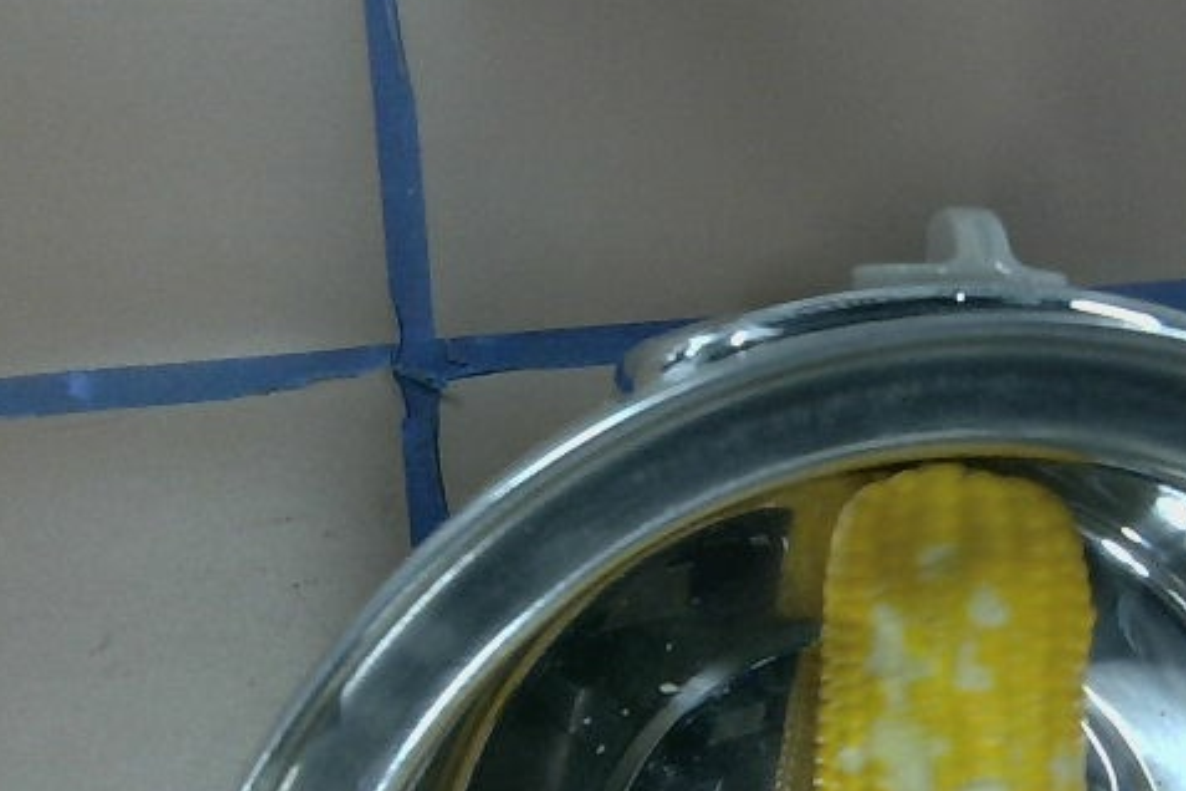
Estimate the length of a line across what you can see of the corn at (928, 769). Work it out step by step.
Physical span ~ 4.8 cm
Endpoints: (817, 767), (1083, 773)
Span in pixels = sqrt((1083 - 817)**2 + (773 - 767)**2) = 266 px
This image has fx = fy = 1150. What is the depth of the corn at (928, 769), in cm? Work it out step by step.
Distance from the camera = focal length * physical span / span in pixels = 1150 * 4.8 / 266 = 20.8 cm
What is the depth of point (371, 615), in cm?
15.7
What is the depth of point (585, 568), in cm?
16.1
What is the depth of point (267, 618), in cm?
28.2
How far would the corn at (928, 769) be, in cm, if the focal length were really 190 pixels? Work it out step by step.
Distance from the camera = focal length * physical span / span in pixels = 190 * 4.8 / 266 = 3.4 cm
